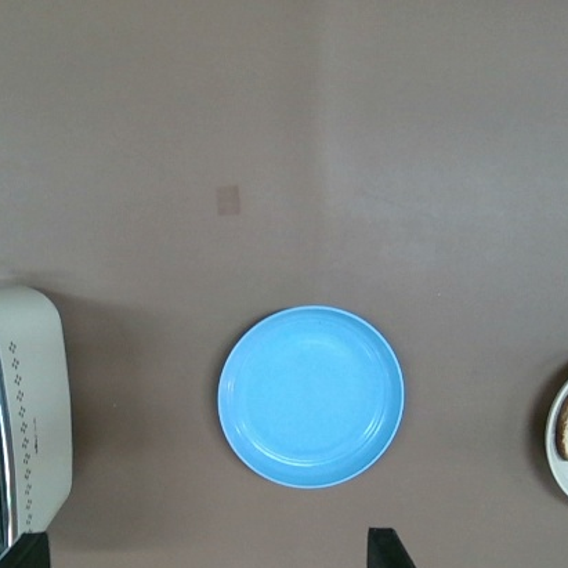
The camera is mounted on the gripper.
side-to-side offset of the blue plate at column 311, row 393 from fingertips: About 3.2 inches right.
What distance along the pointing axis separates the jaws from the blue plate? About 16.4 inches.
